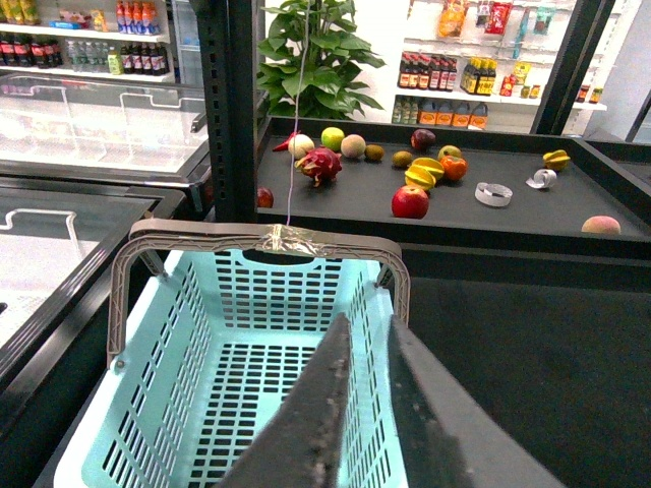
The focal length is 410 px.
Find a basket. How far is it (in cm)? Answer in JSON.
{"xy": [225, 329], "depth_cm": 67.2}
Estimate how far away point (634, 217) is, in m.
1.206
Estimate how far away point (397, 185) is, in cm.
127.5
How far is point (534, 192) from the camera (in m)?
1.308
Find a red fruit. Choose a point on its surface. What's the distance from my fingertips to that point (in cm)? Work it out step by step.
Where the fingertips would meet: at (366, 323), depth ≈ 10.2 cm
Red fruit: at (410, 202), depth ≈ 105.4 cm
Forward = object depth − fingertip depth = 105.4 − 10.2 = 95.2 cm
Right of the fingertips ≈ 21.0 cm
Down from the fingertips ≈ -14.0 cm
Total distance = √(forward² + right² + down²) = √(95.2² + 21.0² + (-14.0)²) = 98.5 cm
